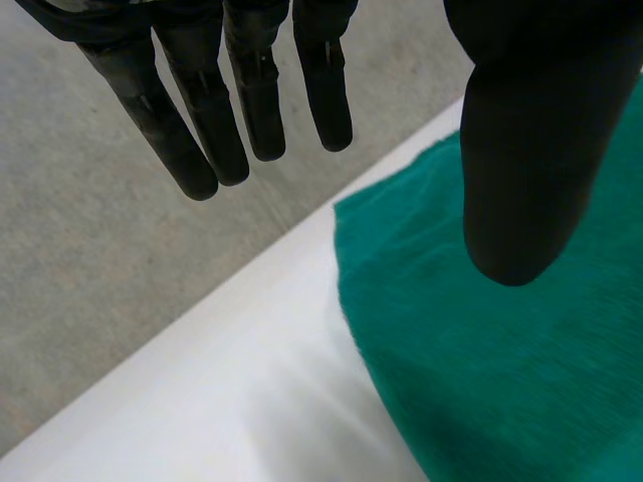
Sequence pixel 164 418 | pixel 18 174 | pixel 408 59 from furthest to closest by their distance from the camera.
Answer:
pixel 408 59 → pixel 18 174 → pixel 164 418

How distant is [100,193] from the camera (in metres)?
0.568

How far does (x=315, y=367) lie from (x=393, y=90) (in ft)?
2.073

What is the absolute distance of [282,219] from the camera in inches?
27.57

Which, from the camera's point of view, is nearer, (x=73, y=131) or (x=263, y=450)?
(x=263, y=450)

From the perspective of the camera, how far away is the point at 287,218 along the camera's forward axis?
0.705 meters

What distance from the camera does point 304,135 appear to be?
70.0cm

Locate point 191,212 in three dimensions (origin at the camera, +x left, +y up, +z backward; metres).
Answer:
(0.209, 0.051, -0.630)

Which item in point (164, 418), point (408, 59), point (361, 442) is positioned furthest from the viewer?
point (408, 59)

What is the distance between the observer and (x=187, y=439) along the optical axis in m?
0.311

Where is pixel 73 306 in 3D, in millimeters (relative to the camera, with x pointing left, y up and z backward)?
(362, -91, -569)

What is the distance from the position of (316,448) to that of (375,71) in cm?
69.2

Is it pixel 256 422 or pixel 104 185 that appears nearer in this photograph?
pixel 256 422

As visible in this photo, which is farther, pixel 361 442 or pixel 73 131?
pixel 73 131

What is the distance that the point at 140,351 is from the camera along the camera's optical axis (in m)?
0.569

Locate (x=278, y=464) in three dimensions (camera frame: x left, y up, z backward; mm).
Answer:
(27, -134, -238)

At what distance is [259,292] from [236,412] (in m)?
0.205

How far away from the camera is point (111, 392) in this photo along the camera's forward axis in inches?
19.41

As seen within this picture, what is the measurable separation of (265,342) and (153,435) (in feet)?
0.407

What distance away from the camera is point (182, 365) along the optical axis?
0.444 m

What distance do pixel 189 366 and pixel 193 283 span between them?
231 millimetres

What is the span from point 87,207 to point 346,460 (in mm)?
521

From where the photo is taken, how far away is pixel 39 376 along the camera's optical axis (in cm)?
56.0
